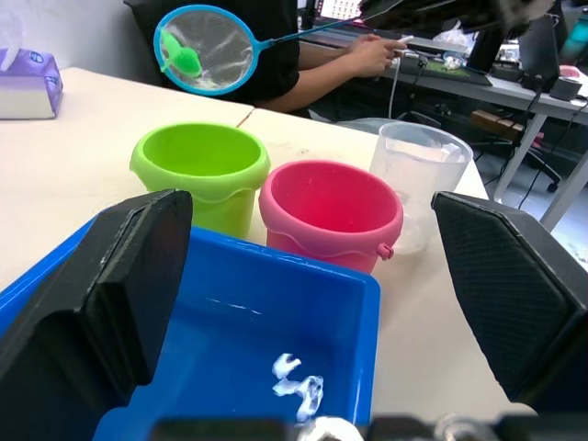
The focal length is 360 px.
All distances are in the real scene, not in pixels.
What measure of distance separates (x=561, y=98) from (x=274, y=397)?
1.19 m

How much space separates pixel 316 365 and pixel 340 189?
157 millimetres

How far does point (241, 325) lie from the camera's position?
0.852 feet

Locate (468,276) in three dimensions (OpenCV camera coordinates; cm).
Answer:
(4.1, 1.3, 8.3)

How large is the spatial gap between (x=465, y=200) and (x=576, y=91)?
4.015ft

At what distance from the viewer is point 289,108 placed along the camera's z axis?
3.040 ft

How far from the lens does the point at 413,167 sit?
1.065ft

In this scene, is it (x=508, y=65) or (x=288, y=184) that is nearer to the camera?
(x=288, y=184)

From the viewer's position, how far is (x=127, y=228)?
68mm

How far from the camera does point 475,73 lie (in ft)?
3.72

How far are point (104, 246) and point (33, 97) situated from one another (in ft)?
1.95

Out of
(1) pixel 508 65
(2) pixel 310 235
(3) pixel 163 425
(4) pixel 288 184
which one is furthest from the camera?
(1) pixel 508 65

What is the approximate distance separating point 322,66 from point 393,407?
0.84 meters

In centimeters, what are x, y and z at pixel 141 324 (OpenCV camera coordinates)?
(-2.7, 1.9, 6.6)

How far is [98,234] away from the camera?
66mm

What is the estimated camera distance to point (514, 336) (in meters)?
0.07

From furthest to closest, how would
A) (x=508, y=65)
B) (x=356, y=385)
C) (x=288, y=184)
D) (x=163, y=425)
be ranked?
(x=508, y=65), (x=288, y=184), (x=356, y=385), (x=163, y=425)

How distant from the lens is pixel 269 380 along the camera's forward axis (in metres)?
0.23

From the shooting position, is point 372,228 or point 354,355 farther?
point 372,228

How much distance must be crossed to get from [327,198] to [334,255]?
10.5 cm

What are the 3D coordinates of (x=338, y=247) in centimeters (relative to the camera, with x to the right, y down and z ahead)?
(3.0, 1.9, 23.7)

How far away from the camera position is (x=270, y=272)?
0.23m

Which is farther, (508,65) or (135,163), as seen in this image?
(508,65)
